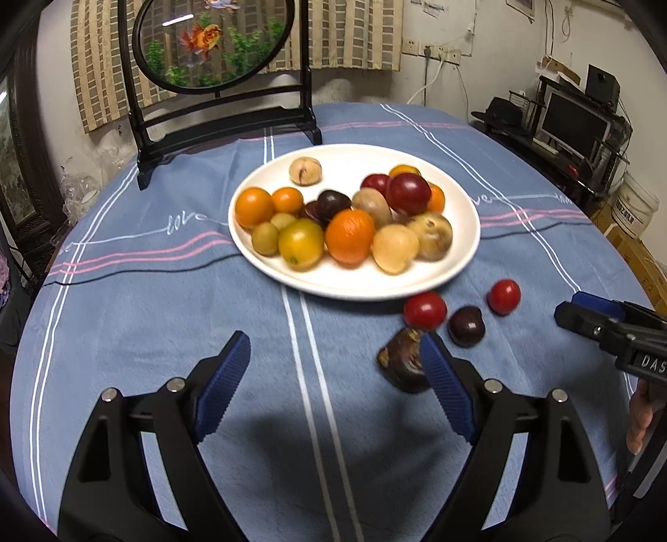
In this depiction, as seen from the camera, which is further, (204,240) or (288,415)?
(204,240)

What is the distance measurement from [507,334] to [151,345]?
298mm

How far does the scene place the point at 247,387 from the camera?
0.16 m

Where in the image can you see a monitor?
[572, 123]

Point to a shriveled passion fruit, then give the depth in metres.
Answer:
(401, 362), 0.148 metres

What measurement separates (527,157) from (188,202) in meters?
1.27

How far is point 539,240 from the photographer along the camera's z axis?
24.8cm

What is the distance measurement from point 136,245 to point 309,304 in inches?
9.15

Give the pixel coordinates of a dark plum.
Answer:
(467, 325)

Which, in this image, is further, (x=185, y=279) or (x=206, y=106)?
(x=206, y=106)

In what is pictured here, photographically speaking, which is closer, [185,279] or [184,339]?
[184,339]

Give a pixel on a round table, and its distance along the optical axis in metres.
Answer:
[123,317], 0.181 metres

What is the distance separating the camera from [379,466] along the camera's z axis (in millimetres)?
122

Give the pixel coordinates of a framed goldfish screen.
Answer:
(217, 41)

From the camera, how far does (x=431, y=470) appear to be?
116 mm

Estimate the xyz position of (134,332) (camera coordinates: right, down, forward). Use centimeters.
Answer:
(-17.7, 5.6, 17.3)

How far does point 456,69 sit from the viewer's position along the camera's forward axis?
2.918ft

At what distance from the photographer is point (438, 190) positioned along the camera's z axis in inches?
9.51

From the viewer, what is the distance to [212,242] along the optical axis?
229 mm

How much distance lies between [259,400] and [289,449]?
0.04 m

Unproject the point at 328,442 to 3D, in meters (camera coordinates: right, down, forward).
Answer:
(-0.003, 0.106, 0.133)

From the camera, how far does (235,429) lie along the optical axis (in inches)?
5.32
